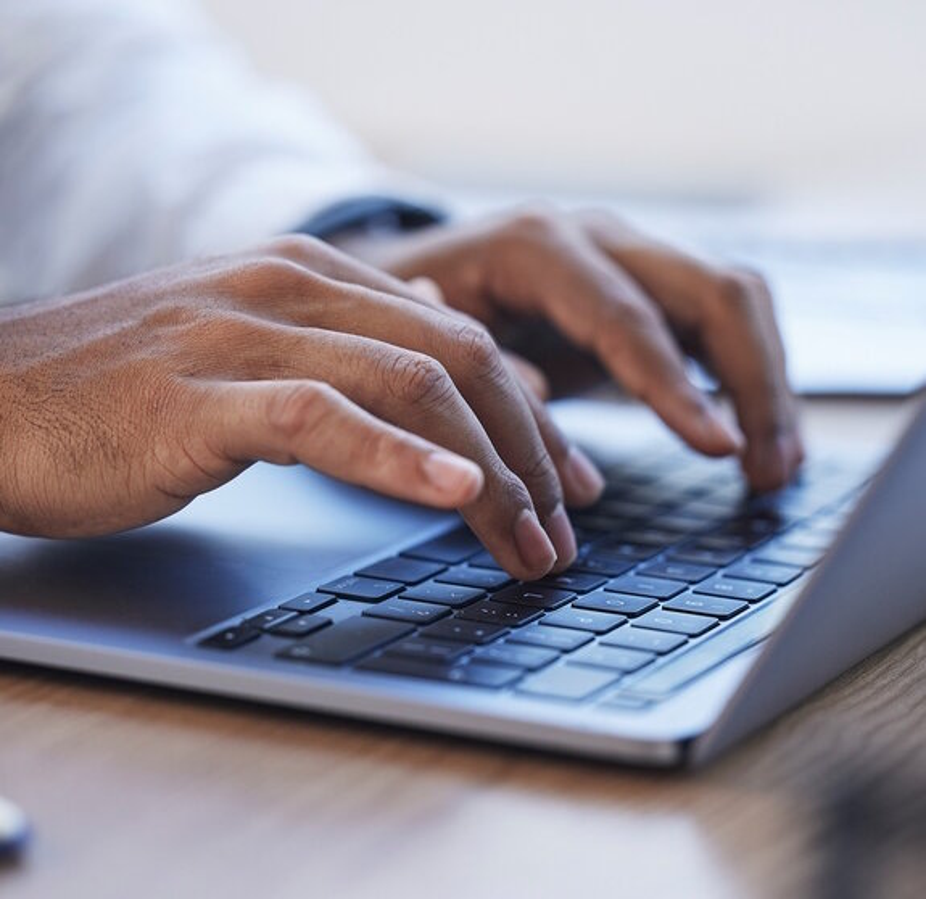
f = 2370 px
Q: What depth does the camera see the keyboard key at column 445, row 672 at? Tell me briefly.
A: It's roughly 0.522 metres from the lens.
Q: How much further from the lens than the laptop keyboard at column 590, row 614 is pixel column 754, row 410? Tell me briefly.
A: Something like 0.218 metres.
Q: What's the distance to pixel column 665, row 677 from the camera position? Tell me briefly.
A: Depth: 0.522 metres.
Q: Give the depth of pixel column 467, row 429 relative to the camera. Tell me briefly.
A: It's 0.592 metres away.
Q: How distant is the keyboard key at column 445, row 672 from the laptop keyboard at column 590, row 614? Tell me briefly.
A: That's roughly 0.058 metres.
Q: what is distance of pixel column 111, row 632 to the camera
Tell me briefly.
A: Pixel column 111, row 632 sits about 0.547 metres away.
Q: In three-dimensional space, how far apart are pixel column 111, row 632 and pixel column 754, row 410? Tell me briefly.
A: They're about 0.302 metres apart.
